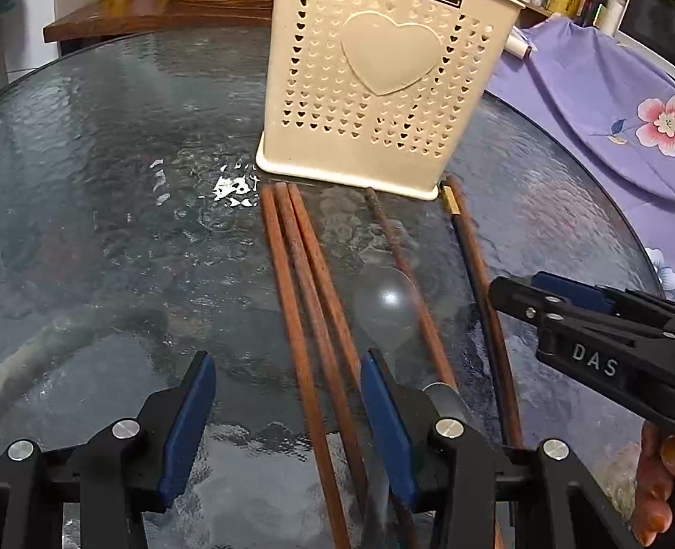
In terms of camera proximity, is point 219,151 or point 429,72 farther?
point 219,151

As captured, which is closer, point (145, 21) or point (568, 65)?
point (145, 21)

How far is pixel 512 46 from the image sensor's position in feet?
1.952

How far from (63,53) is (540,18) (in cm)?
136.6

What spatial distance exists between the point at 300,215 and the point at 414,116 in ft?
0.311

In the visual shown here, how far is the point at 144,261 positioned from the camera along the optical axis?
0.177 metres

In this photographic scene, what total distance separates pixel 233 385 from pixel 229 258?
2.82 inches

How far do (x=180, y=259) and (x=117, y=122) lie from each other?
0.564 feet

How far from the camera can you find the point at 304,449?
139mm

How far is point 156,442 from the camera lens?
0.071 m

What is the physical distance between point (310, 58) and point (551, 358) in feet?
0.623

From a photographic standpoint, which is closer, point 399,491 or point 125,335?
point 399,491

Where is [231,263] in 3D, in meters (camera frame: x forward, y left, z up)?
(0.191, 0.055, 0.006)

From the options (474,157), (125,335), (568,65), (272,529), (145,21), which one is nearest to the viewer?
(272,529)

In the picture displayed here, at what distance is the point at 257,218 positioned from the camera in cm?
21.5

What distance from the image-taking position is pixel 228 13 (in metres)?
0.558

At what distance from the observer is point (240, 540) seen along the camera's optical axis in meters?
0.109

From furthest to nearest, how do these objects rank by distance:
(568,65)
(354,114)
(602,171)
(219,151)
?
(568,65), (602,171), (219,151), (354,114)

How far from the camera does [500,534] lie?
0.122 meters

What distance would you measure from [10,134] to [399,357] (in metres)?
0.361

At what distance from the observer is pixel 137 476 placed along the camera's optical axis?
6.1 centimetres

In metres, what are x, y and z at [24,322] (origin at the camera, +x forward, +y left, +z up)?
(0.134, 0.152, -0.026)

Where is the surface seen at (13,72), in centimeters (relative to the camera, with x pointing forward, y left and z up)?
(53.6, 75.5, 48.4)
